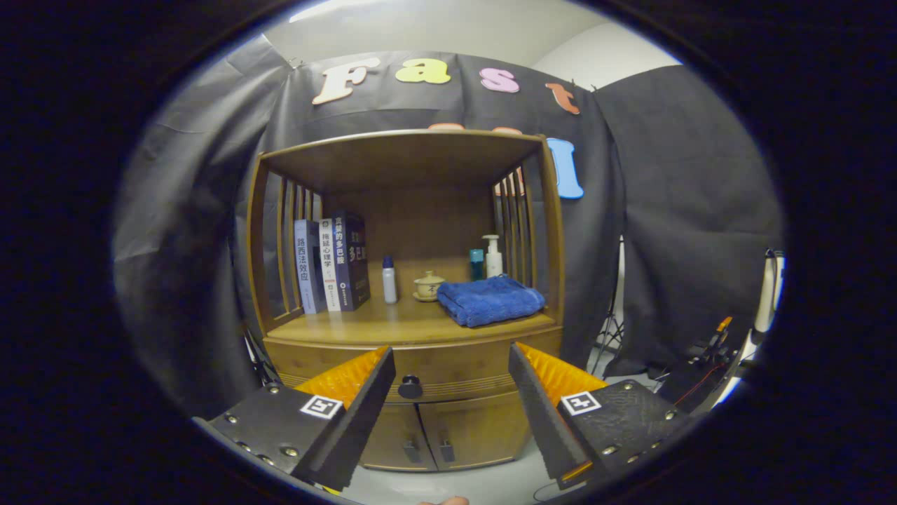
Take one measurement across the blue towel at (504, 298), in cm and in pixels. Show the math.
Real size ≈ 18.1 cm
Edges: (445, 307), (540, 293)
Size in pixels = √((540 − 445)² + (307 − 293)²) = 96 px
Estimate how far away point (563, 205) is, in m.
0.79
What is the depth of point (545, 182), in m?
0.37
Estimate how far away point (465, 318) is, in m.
0.37
